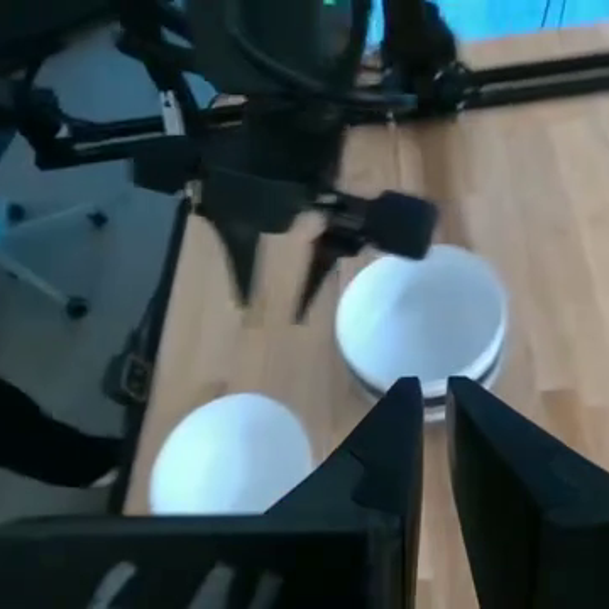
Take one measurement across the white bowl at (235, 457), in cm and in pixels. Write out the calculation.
Actual size ≈ 15.1 cm
Edges: (159, 454), (310, 454)
Size in the image = 310 - 159 = 151 px
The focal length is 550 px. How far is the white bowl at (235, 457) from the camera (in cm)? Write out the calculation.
Depth = focal length * actual size / size in the image = 550 * 15.1 / 151 = 55.0 cm
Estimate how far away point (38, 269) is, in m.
1.99
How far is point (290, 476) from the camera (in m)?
0.57
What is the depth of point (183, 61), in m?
0.78
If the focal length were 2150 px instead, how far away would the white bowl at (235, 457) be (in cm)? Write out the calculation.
Depth = focal length * actual size / size in the image = 2150 * 15.1 / 151 = 215.0 cm
